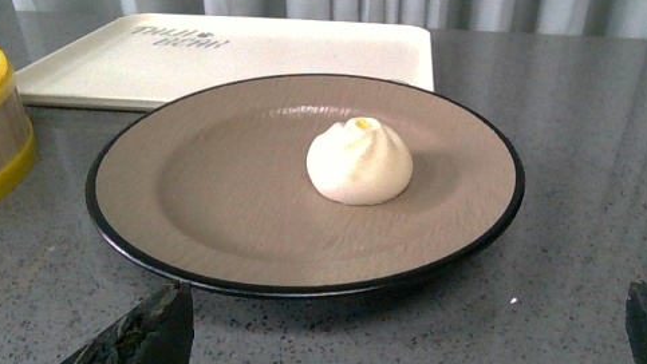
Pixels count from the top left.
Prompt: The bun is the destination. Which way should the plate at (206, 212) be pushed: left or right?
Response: Right

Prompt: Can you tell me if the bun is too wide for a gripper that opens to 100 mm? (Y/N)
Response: N

